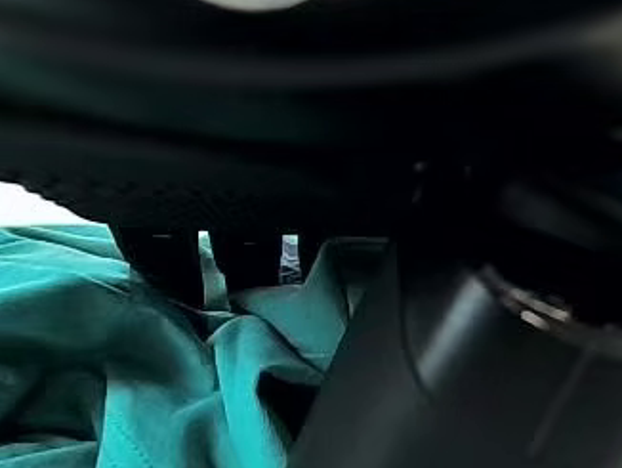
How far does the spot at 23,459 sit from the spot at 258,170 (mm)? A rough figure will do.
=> Roughly 77 mm.
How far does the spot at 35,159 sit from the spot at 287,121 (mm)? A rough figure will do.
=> Roughly 29 mm.
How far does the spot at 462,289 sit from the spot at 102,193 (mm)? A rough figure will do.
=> Roughly 49 mm.
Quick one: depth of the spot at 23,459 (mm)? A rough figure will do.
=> Roughly 103 mm.
